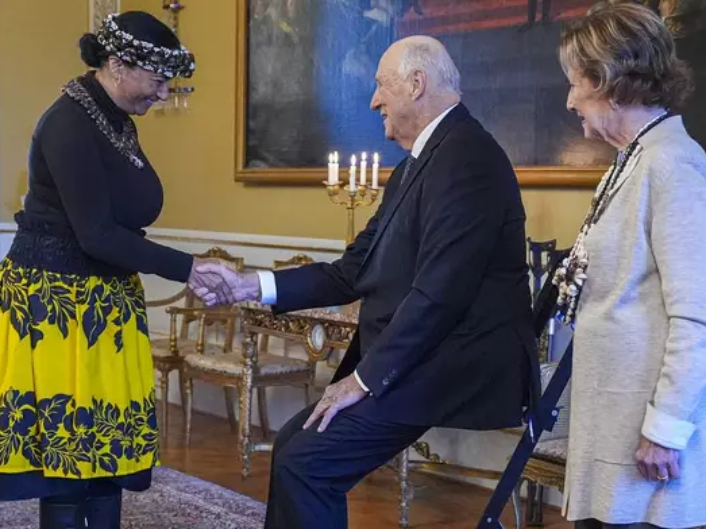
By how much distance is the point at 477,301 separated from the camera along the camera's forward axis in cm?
219

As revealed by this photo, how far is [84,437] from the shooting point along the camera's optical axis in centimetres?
249

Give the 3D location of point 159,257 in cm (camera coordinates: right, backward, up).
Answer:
(-48, -256, 2)

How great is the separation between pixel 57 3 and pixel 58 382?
4.84 metres

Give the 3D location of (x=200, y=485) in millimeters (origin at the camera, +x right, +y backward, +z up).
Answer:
(-624, -4174, -903)

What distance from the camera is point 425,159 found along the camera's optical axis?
225cm

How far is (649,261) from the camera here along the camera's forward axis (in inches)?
68.4

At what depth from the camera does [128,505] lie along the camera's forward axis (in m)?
3.85

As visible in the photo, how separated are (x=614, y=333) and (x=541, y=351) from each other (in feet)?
6.58

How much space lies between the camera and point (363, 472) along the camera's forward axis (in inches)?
88.5

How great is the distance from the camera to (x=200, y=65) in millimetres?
5935

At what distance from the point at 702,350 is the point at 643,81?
1.59ft

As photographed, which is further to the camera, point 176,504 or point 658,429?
point 176,504

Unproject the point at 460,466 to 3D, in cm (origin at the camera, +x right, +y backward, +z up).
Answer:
(45, -421, -84)

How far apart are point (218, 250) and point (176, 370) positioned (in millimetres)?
695

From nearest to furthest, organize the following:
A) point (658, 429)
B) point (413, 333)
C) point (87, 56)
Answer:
point (658, 429) → point (413, 333) → point (87, 56)

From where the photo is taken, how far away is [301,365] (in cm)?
464

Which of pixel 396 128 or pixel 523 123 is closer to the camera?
pixel 396 128

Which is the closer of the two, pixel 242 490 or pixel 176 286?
pixel 242 490

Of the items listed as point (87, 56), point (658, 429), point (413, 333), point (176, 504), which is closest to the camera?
point (658, 429)

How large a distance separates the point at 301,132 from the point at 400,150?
73cm

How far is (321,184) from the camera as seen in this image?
504cm

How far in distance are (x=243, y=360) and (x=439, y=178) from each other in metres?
2.46
